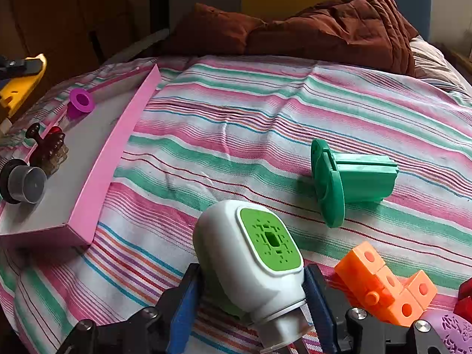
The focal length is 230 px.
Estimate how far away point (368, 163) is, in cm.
14.2
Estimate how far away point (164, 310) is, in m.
0.08
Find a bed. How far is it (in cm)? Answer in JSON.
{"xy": [423, 125], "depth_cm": 22.0}
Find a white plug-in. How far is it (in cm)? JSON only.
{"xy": [251, 264], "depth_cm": 9.1}
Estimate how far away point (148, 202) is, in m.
0.17
